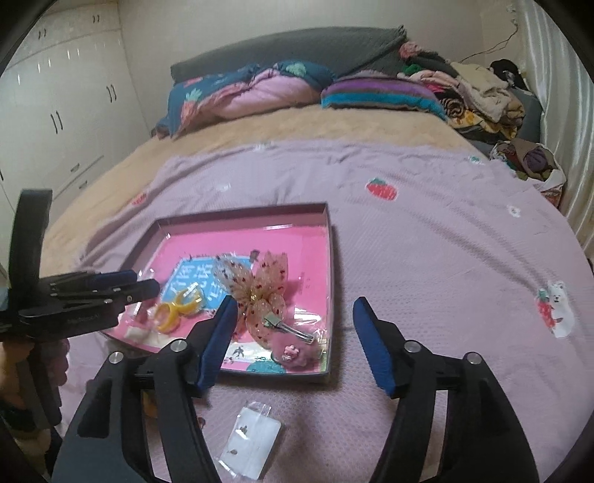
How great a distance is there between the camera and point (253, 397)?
170 millimetres

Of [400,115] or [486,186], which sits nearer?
[486,186]

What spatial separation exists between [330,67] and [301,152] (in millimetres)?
1516

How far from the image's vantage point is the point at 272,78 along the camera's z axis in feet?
3.353

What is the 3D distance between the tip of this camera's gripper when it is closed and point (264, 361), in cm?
10.5

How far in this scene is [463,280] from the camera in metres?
0.216

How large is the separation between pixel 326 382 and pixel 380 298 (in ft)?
0.341

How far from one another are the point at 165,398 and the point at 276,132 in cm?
82.2

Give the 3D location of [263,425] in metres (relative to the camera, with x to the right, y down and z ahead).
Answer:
(-0.027, 0.149, 0.143)

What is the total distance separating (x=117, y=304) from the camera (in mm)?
132

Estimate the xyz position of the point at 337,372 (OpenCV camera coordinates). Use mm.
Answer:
(38, 115, 180)

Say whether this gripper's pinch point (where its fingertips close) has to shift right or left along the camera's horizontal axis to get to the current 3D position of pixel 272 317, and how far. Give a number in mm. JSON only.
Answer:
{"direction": "left", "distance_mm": 21}

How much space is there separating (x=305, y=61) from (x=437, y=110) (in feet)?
2.442

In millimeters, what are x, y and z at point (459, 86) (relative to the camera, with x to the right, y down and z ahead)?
(1080, -1042, 926)

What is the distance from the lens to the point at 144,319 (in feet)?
0.795

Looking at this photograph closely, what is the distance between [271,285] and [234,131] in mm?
886

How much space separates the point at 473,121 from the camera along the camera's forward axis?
0.974 m

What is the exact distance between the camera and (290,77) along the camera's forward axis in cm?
98.7

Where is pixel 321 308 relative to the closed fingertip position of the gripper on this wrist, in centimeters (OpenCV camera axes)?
(2.6, 3.0, 10.2)

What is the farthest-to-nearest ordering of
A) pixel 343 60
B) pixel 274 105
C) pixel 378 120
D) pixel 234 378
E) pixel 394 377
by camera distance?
pixel 343 60 > pixel 274 105 > pixel 378 120 > pixel 234 378 > pixel 394 377

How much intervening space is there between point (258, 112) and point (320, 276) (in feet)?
3.729

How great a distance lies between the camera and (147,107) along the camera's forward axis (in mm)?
1959

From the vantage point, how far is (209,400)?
170 millimetres

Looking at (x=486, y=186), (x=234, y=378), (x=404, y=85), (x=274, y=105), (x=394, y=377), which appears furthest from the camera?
(x=274, y=105)

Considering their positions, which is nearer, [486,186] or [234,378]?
[234,378]

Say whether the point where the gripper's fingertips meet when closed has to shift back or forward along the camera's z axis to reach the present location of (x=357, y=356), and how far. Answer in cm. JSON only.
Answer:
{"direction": "forward", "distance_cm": 5.8}

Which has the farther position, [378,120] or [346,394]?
[378,120]
